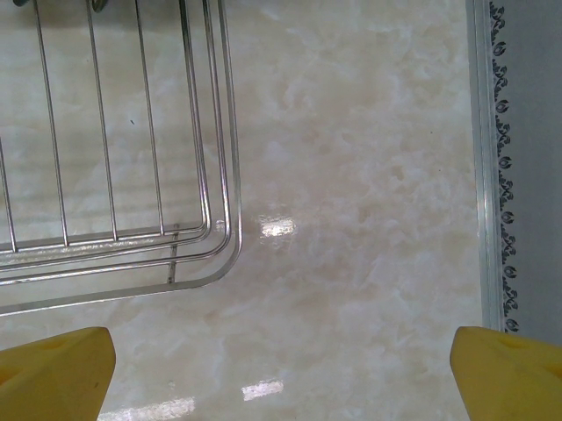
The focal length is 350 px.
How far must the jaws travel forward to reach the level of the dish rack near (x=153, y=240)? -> Roughly 15.2 cm ahead of the tips.
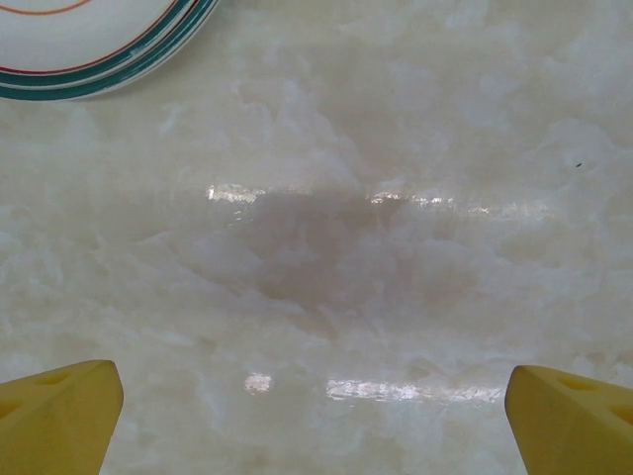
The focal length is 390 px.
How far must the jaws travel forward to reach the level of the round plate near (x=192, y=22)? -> Roughly 11.8 cm ahead of the tips.
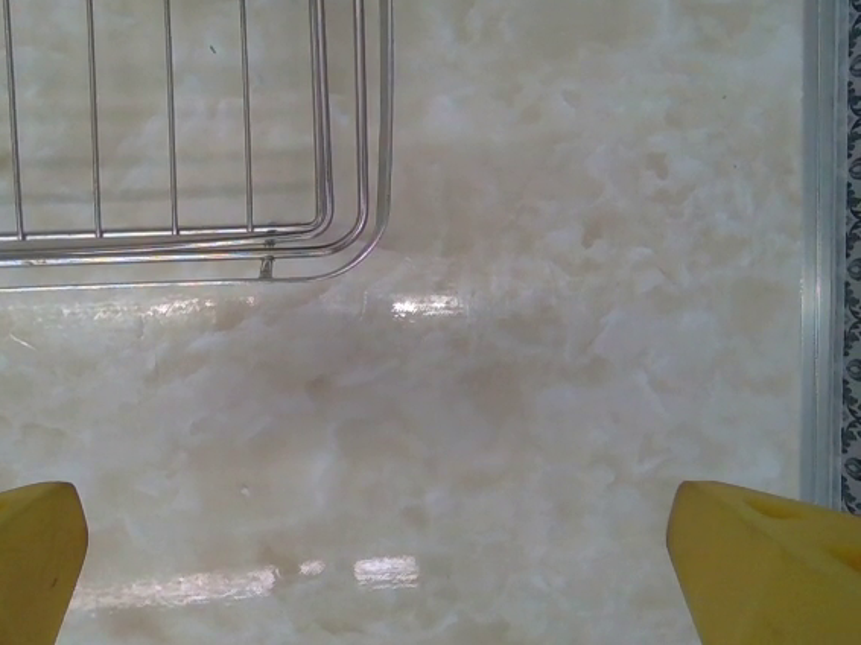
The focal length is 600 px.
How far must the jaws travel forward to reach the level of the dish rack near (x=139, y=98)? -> Roughly 20.0 cm ahead of the tips.
